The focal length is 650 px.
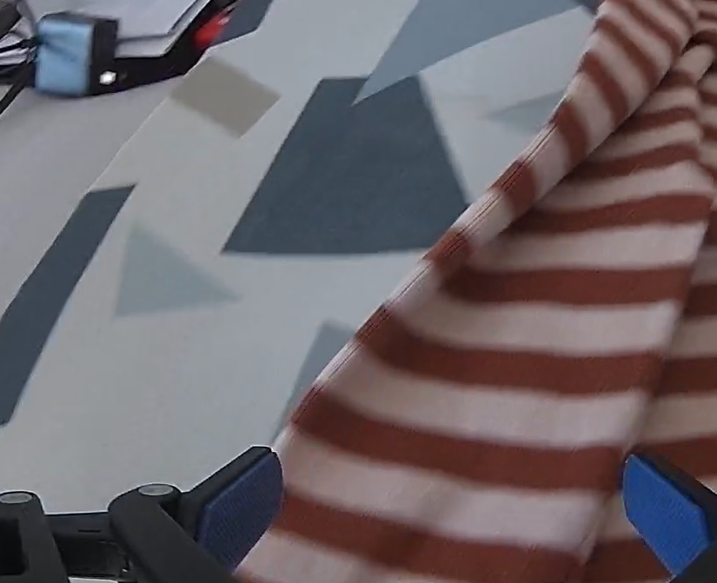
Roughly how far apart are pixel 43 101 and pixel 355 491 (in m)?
0.35

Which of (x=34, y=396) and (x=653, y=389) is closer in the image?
(x=653, y=389)

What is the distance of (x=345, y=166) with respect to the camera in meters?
0.30

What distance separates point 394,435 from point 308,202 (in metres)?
0.12

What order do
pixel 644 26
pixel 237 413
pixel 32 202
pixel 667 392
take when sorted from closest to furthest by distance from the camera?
pixel 667 392 → pixel 237 413 → pixel 644 26 → pixel 32 202

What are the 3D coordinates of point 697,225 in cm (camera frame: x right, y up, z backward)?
(12.3, 2.5, -21.3)

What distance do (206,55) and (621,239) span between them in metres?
0.29

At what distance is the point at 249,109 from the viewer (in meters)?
0.34

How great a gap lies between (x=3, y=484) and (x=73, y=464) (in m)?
0.03

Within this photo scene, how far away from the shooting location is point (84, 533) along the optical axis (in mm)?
89

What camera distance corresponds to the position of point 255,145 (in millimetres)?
321

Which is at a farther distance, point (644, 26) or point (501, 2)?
point (501, 2)

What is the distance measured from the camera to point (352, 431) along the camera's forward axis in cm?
20.7

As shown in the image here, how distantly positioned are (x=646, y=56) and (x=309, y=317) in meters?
0.19

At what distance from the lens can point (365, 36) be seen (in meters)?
0.38

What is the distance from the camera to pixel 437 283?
0.23m

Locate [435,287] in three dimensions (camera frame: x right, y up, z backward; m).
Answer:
(0.027, 0.002, -0.228)

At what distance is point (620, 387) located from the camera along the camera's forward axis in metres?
0.19

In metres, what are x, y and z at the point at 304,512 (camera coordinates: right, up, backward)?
(-0.018, -0.068, -0.193)

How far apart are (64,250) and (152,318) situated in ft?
0.21

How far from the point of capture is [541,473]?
0.19 meters

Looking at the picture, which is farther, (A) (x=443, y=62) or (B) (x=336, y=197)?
(A) (x=443, y=62)

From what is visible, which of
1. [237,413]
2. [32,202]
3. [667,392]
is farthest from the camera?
[32,202]
